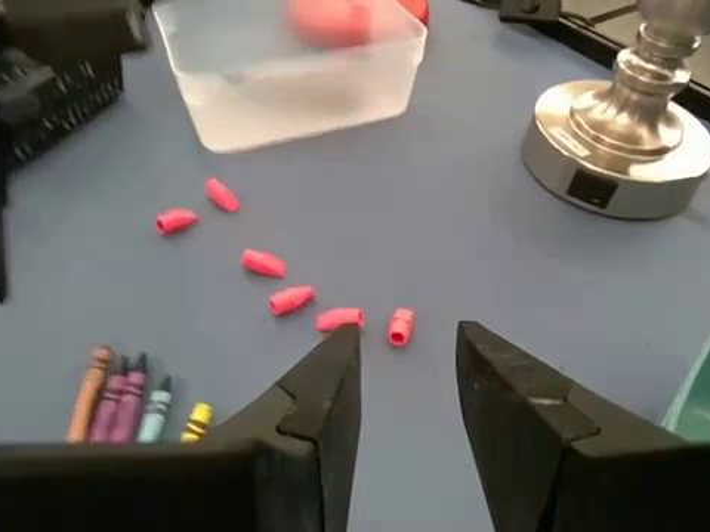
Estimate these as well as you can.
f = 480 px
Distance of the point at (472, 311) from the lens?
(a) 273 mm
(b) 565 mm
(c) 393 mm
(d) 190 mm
(a) 273 mm
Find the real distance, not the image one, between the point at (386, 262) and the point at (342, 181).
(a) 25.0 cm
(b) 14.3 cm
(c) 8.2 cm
(c) 8.2 cm
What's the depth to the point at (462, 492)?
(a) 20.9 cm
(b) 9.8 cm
(a) 20.9 cm
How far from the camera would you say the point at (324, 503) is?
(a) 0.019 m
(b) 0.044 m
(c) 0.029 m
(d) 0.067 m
(d) 0.067 m
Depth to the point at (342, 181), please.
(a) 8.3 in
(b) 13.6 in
(b) 13.6 in
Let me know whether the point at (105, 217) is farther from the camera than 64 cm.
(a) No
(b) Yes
(a) No
